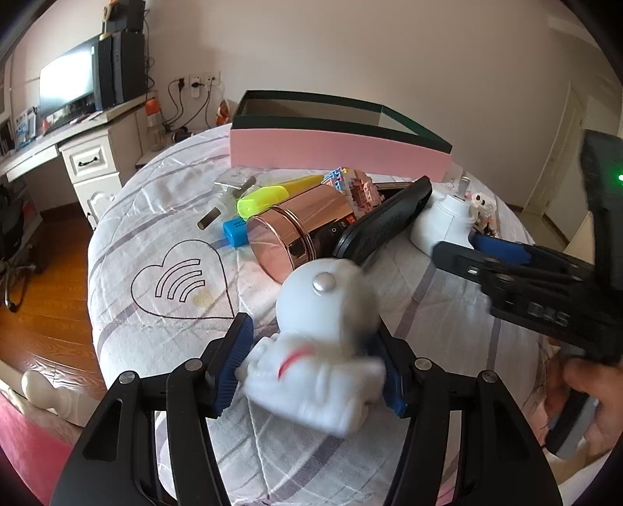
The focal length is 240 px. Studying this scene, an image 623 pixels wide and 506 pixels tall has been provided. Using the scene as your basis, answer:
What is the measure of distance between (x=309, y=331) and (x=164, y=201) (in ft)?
0.577

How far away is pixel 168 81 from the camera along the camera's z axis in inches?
33.76

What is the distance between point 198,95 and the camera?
96.7 centimetres

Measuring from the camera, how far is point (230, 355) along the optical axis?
79mm

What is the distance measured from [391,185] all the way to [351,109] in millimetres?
293

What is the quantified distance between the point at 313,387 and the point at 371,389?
0.019 m

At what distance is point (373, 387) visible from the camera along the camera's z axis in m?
0.067

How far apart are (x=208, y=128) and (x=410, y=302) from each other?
4.485 feet

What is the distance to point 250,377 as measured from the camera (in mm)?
74

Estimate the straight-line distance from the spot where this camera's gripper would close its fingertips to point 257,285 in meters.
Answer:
0.033

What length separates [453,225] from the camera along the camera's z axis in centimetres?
14.7

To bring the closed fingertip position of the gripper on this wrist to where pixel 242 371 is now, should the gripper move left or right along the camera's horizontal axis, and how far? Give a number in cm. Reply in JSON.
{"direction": "left", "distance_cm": 2.3}

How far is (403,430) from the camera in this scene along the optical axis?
0.267 feet

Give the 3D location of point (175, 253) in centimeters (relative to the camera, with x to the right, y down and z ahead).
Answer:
(-8.5, -0.2, 14.2)

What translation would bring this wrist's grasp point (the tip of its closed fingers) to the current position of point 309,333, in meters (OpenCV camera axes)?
(0.002, -0.009, -0.052)

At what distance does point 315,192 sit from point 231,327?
0.087 metres

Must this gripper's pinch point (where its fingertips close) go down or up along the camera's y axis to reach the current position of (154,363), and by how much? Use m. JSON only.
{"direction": "down", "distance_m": 0.018}

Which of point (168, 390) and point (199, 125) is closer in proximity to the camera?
point (168, 390)

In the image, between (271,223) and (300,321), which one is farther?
(271,223)

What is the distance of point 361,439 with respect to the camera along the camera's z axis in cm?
7.9

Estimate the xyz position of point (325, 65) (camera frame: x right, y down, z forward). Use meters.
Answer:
(0.104, -1.023, 0.986)

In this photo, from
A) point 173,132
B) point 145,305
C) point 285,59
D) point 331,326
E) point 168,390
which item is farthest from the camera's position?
point 173,132

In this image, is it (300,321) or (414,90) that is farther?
(414,90)

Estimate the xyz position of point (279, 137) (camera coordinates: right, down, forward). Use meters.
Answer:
(-0.027, -0.121, 0.223)

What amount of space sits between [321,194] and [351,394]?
0.108 meters

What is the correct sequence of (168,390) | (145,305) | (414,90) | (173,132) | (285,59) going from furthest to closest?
1. (414,90)
2. (173,132)
3. (285,59)
4. (145,305)
5. (168,390)

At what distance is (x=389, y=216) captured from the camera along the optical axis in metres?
0.147
